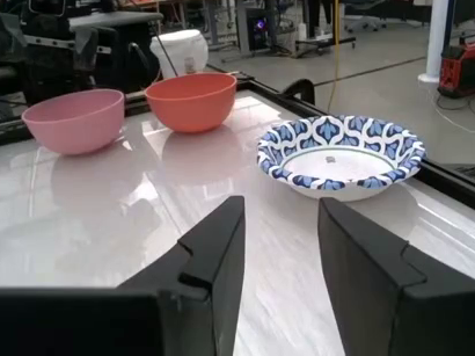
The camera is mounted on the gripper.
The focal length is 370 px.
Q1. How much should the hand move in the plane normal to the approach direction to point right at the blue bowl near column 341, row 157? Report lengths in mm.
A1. Right by 110 millimeters, then down by 116 millimeters

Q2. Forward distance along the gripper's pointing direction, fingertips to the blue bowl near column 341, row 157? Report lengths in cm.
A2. Around 33.4 centimeters

